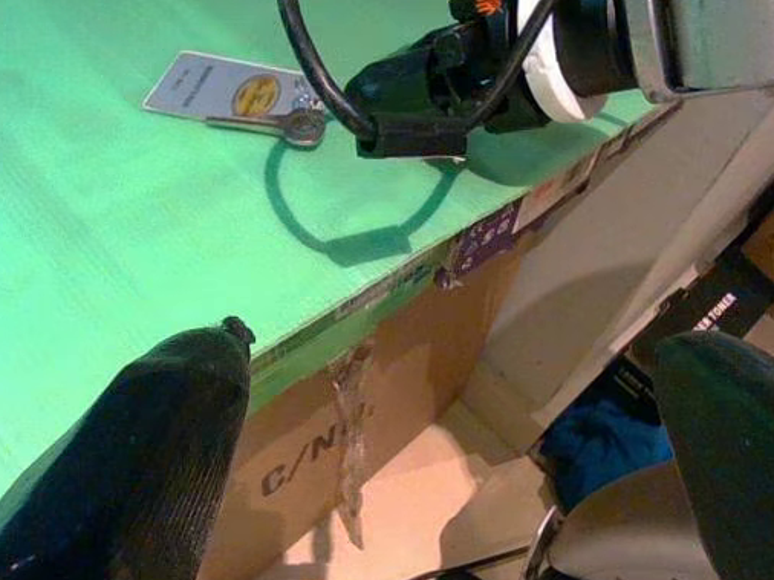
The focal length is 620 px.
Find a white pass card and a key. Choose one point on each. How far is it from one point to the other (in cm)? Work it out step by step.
White pass card: pixel (221, 84), depth ~ 31.5 cm
Key: pixel (282, 123), depth ~ 30.0 cm
Gap in the image plane ~ 4.3 cm
Depth gap = 31.5 - 30.0 = 1.5 cm
Total distance = sqrt(gap in the image plane**2 + depth gap**2) = sqrt(4.3**2 + 1.5**2) = 4.6 cm
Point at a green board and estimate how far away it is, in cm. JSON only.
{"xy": [77, 190], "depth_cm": 26.1}
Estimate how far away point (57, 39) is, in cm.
31.9
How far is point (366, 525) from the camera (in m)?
0.807
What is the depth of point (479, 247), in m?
0.313
